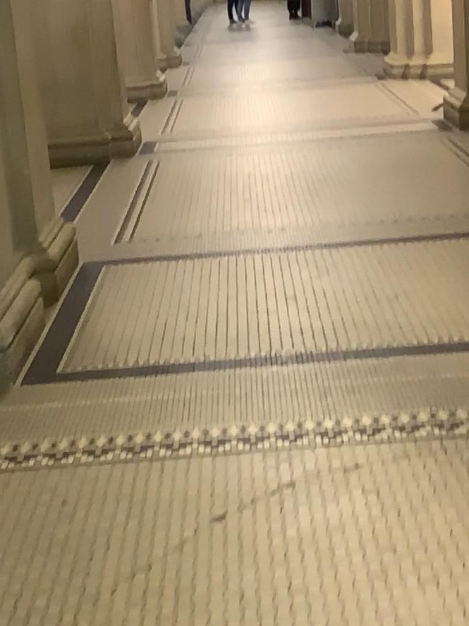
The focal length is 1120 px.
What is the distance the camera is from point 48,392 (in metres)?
4.26

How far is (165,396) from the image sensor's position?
4111 millimetres

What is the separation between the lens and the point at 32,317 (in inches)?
184

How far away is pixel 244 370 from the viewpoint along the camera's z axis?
434 centimetres

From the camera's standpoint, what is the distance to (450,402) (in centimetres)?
386

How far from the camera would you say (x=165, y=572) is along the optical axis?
2.98m

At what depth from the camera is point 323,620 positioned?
2.71m

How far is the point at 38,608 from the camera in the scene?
2.85 meters
